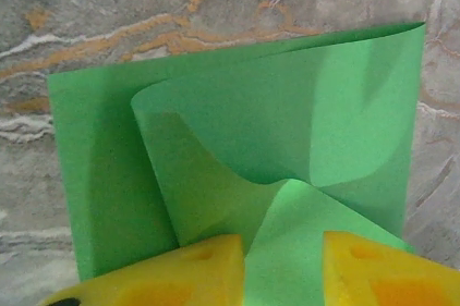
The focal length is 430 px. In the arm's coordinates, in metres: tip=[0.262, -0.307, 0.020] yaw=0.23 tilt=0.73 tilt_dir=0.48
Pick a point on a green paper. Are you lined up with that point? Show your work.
Green paper: at (277, 117)
Spot straight below the gripper: (267, 248)
Gap right in the image: about 0.003 m
Gap up in the image: about 0.030 m
Image right, in the arm's axes = (cos(yaw), sin(yaw)) = (cos(0.23), sin(0.23)) = (0.974, 0.228)
Image up, in the arm's axes = (-sin(yaw), cos(yaw)) = (-0.228, 0.974)
Move = gap right * image right + gap up * image up = 0.003 * (0.974, 0.228) + 0.030 * (-0.228, 0.974) = (-0.004, 0.030) m
Target = tip + move = (0.262, -0.307) + (-0.004, 0.030) = (0.258, -0.277) m
Distance to move = sqrt((-0.004)^2 + 0.030^2) = 0.030 m
Lined up (within 0.02 m)? 0.030 >= 0.02, so no
